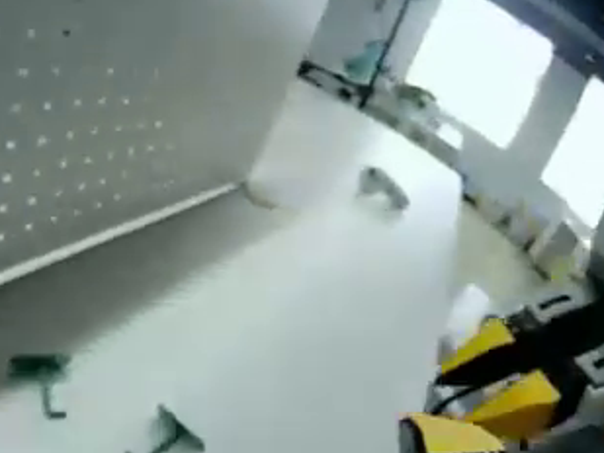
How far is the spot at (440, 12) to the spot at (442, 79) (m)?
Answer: 0.879 metres
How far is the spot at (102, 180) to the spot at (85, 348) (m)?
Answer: 0.144 metres
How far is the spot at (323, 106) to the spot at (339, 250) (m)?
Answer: 1.079 metres
